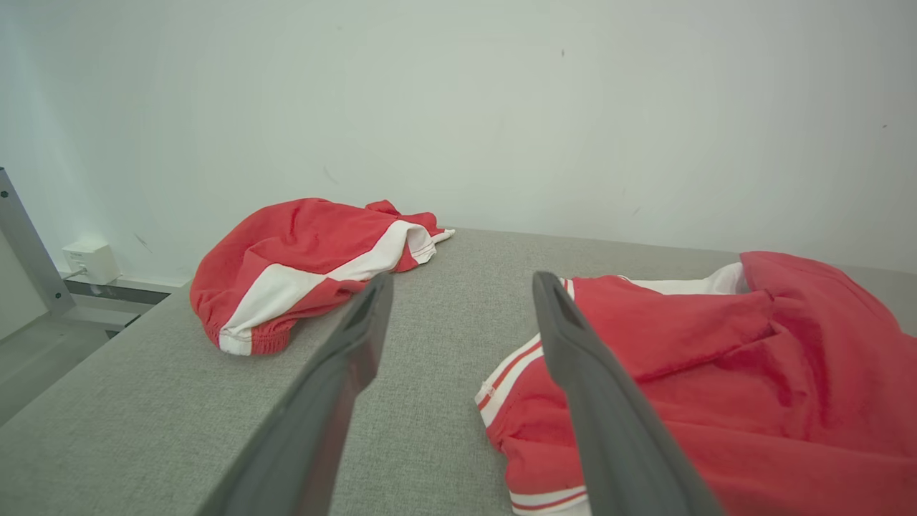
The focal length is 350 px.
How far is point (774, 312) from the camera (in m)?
0.246
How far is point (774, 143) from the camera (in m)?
0.571
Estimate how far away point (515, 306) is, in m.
0.319
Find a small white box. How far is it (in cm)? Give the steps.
Location: (89, 262)
Edges: (82, 239), (100, 283)
Span in pixels = sqrt((100 - 82)^2 + (283 - 239)^2) = 48 px
Actual span ≈ 10.5 cm
Depth = focal length * actual span / span in pixels = 350 * 10.5 / 48 = 76.6 cm
